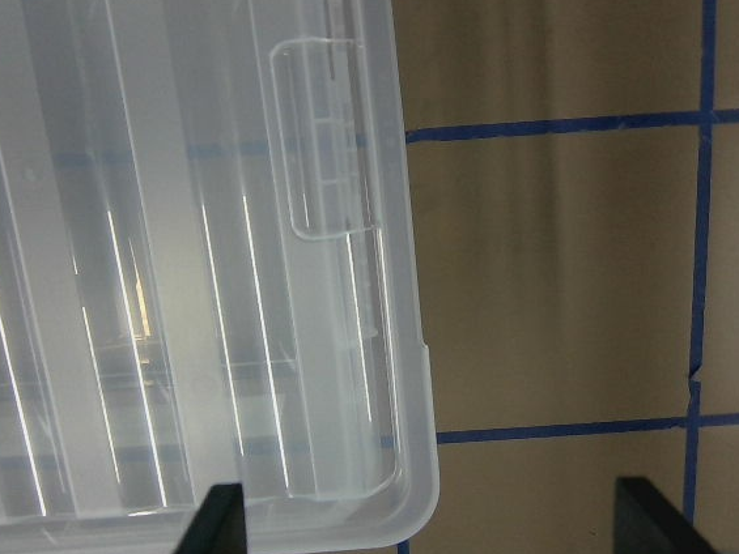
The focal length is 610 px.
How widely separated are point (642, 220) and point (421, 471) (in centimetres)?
26.3

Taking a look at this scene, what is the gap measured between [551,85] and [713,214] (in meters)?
0.16

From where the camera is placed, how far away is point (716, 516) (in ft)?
1.65

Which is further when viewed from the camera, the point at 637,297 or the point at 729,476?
the point at 729,476

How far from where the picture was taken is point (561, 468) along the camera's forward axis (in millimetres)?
496

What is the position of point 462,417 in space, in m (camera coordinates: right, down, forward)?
(0.075, 0.113, 0.488)

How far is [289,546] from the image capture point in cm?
34.4

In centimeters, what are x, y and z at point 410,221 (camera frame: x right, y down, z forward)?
(1.8, -2.5, 27.1)

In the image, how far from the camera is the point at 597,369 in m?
0.48

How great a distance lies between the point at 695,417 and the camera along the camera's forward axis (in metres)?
0.49

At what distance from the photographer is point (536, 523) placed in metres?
0.51

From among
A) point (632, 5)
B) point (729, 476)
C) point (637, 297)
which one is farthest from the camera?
point (729, 476)

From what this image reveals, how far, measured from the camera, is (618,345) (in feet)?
1.56

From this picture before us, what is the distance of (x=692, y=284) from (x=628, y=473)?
0.16 meters

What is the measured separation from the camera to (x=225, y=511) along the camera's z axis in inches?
5.17

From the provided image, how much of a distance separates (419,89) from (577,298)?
19.9 centimetres

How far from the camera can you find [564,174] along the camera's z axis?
44.8 centimetres

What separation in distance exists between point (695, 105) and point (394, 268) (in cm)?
30.2

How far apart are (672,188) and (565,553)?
313 mm

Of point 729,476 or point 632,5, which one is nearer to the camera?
point 632,5

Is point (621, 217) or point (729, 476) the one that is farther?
point (729, 476)

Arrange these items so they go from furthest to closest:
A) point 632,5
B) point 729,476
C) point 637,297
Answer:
point 729,476
point 637,297
point 632,5

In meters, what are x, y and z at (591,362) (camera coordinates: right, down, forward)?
(0.175, 0.068, 0.477)
